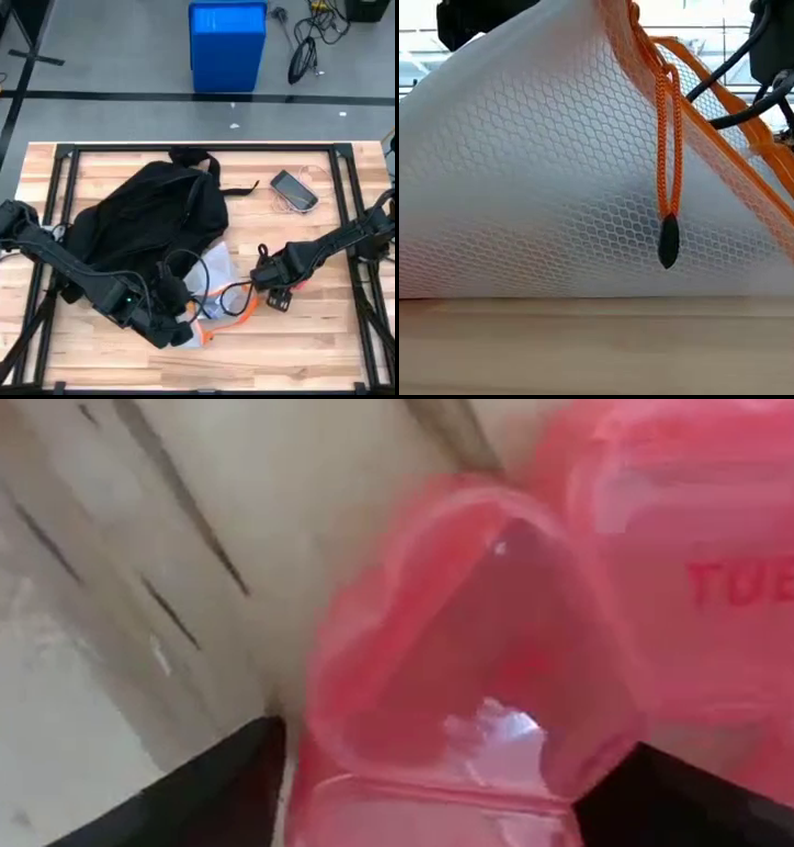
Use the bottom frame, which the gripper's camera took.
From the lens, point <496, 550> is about three inches away.
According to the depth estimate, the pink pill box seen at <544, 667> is three inches from the camera.
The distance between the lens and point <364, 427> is four inches.
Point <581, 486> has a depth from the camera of three inches.
